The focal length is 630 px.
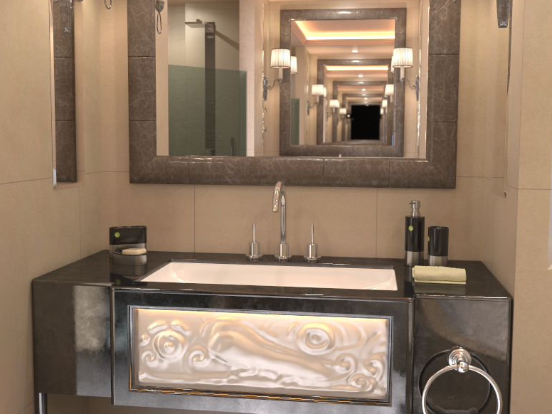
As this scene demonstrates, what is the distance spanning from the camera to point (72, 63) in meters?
2.03

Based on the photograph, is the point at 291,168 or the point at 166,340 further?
the point at 291,168

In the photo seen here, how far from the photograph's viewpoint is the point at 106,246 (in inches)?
91.0

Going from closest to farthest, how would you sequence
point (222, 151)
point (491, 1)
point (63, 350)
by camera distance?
point (63, 350), point (491, 1), point (222, 151)

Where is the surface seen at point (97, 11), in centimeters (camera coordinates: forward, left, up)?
(220, 62, 68)

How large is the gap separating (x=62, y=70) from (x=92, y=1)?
35cm

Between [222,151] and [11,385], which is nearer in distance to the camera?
[11,385]

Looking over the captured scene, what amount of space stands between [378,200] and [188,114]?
0.72 meters

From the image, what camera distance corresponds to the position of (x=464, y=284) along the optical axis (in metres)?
1.76

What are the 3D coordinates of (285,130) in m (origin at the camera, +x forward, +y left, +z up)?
(2.15, -0.03, 0.26)

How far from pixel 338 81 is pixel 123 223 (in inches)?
36.1

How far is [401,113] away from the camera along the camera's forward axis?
2.08 metres

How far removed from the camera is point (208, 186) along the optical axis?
2228 millimetres

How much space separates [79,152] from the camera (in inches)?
82.3

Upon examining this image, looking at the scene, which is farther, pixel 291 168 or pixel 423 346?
pixel 291 168

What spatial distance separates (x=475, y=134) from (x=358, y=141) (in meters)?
0.39

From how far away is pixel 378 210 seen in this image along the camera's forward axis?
2.15 m

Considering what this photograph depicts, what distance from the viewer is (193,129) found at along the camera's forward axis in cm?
220

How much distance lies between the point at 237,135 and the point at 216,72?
0.75 feet

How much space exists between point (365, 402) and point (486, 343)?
354 mm

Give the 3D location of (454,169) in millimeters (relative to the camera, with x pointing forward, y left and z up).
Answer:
(2063, -591, 123)

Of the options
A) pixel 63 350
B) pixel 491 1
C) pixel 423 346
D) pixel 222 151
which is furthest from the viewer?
pixel 222 151

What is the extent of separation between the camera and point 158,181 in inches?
87.5
